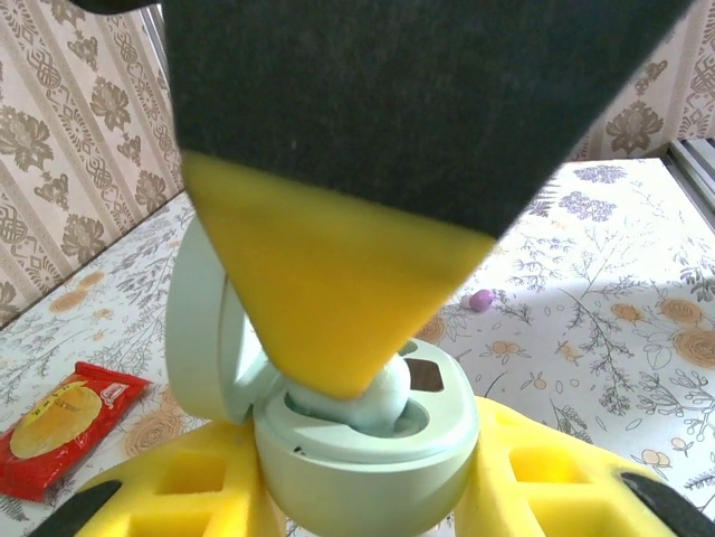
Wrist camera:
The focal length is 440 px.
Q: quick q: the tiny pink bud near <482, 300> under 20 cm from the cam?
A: no
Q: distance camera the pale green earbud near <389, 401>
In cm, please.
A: 7.1 cm
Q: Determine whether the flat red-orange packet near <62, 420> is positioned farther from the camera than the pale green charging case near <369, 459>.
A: yes
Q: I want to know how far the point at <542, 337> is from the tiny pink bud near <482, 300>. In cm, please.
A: 5.6 cm
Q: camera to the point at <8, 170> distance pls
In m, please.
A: 0.486 m
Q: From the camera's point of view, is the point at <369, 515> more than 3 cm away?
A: yes
